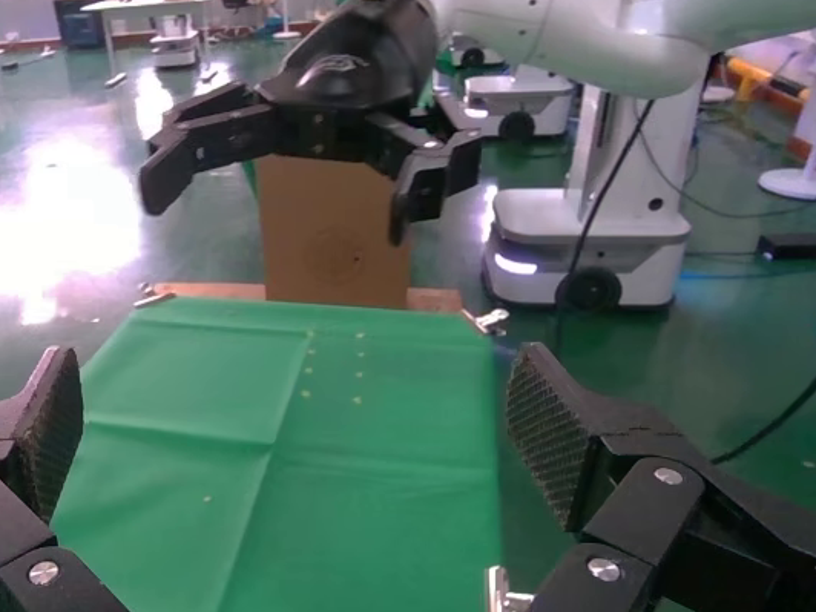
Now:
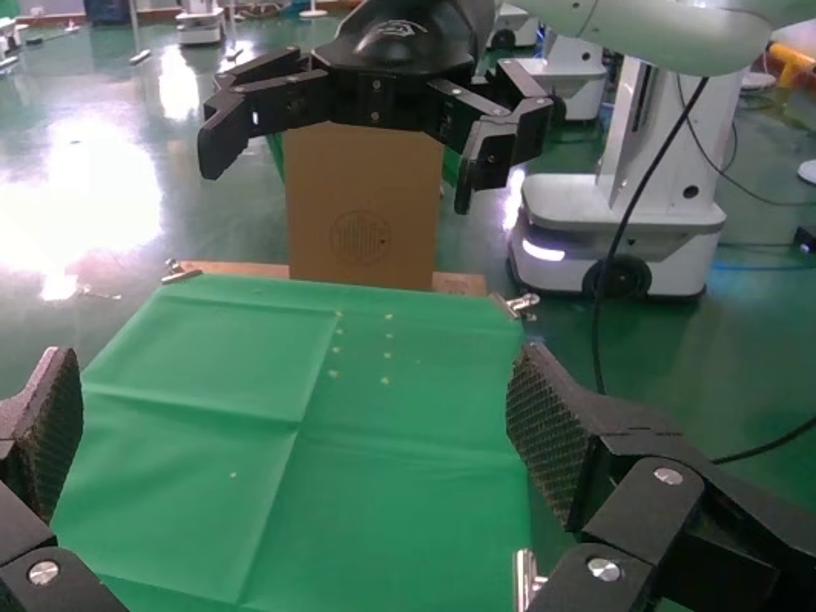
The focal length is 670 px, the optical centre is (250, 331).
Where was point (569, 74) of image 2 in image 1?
[536, 90]
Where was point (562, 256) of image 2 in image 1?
[534, 270]
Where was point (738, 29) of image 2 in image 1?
[676, 55]
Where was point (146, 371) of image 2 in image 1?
[120, 397]
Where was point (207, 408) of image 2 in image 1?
[181, 432]
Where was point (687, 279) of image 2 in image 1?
[657, 289]
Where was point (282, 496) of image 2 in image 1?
[256, 518]
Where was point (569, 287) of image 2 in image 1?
[543, 300]
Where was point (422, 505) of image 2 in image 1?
[395, 523]
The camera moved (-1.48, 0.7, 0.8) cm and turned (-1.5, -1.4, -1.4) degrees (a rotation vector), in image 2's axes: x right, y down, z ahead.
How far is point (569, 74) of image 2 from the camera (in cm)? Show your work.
Same point in image 1: (536, 90)
Lens distortion: small
Without the rotation = (536, 90) rotated by (1.5, 1.4, 1.4) degrees = (565, 75)
Disparity in x = 565 - 569 = -4 px, too small to triangulate
Depth by eye ≈ 329.1 cm
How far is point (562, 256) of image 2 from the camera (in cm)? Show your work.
Same point in image 1: (534, 270)
Lens distortion: small
Without the rotation = (534, 270) rotated by (1.5, 1.4, 1.4) degrees = (556, 259)
Disparity in x = 556 - 562 = -6 px, too small to triangulate
Depth by eye ≈ 200.5 cm
